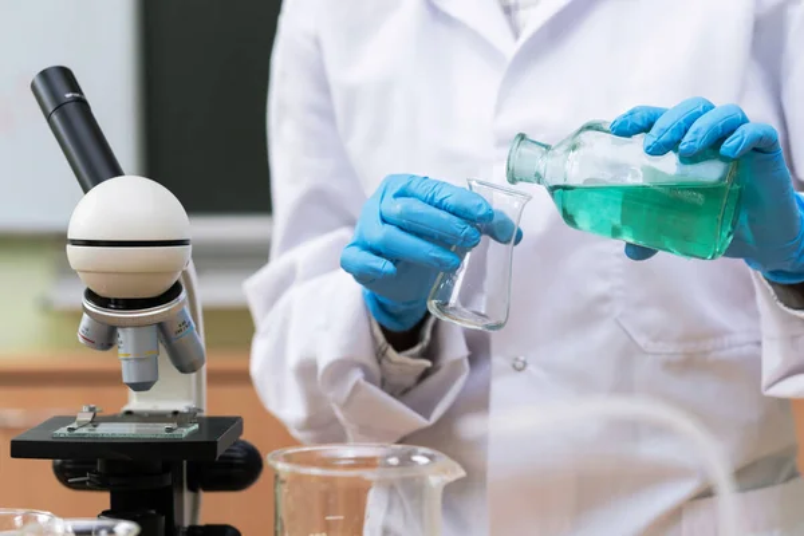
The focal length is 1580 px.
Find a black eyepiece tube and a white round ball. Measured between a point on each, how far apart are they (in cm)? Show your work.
Black eyepiece tube: at (75, 126), depth ≈ 89.8 cm
White round ball: at (129, 224), depth ≈ 82.5 cm
Offset across the image ≈ 7.2 cm
Depth offset = 89.8 − 82.5 = 7.3 cm
Distance = √(offset across the image² + depth offset²) = √(7.2² + 7.3²) = 10.3 cm
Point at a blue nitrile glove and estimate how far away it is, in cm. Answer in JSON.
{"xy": [414, 243], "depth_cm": 99.6}
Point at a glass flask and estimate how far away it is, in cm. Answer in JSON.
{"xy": [633, 189], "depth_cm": 92.6}
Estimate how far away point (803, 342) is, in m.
1.060
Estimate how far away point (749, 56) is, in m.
1.105
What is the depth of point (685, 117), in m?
0.910
